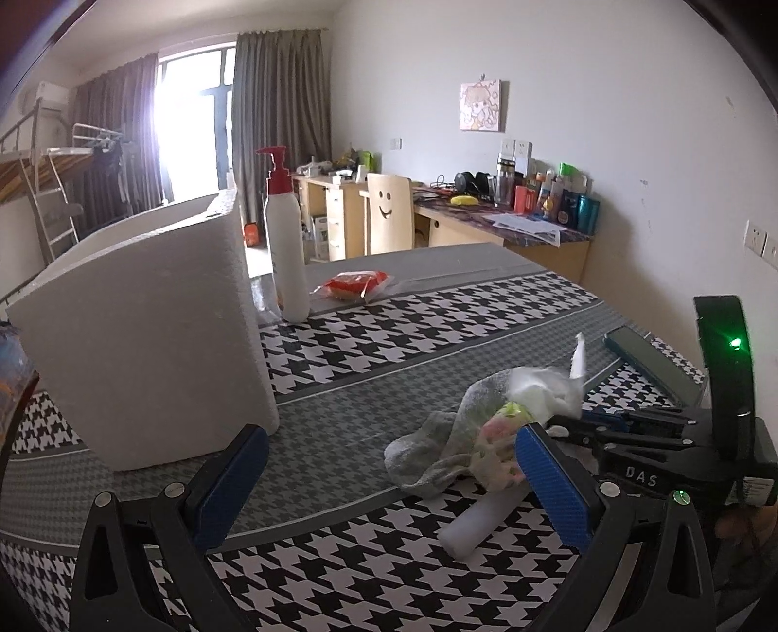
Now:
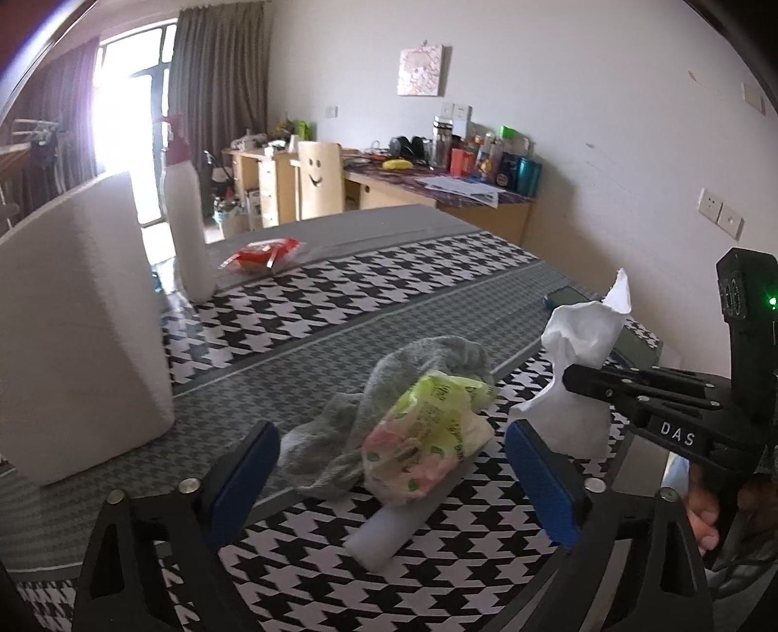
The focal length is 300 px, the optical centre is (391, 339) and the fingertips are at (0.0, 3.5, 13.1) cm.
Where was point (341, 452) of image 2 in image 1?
[439, 458]
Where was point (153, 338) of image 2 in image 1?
[260, 351]
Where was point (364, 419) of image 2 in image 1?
[459, 433]
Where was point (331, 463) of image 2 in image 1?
[431, 466]
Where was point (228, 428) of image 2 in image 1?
[333, 435]
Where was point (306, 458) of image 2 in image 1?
[410, 462]
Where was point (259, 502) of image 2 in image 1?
[362, 499]
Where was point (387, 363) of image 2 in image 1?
[477, 388]
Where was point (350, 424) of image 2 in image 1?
[446, 437]
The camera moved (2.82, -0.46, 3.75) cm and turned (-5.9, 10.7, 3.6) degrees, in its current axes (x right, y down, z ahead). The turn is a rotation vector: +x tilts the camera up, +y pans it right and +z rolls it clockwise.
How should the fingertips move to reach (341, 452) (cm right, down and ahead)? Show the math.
Match in image 1: (439, 458)
Lens distortion: too large to triangulate
Estimated depth ≈ 15.8 cm
Right of the camera ≈ -2.8 cm
Down from the camera ≈ 6.3 cm
From the fingertips = (right, down, depth) − fingertips = (-2.8, 6.3, 15.8) − (0.0, 3.5, 13.1) = (-2.8, 2.8, 2.7) cm
Is that point where the fingertips would close? no
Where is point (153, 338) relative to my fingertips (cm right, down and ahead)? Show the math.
Match in image 1: (260, 351)
Lens distortion: too large to triangulate
Estimated depth ≈ 17.4 cm
Right of the camera ≈ -17.9 cm
Down from the camera ≈ -0.1 cm
From the fingertips = (right, down, depth) − fingertips = (-17.9, -0.1, 17.4) − (0.0, 3.5, 13.1) = (-17.9, -3.6, 4.3) cm
Is that point where the fingertips would close? no
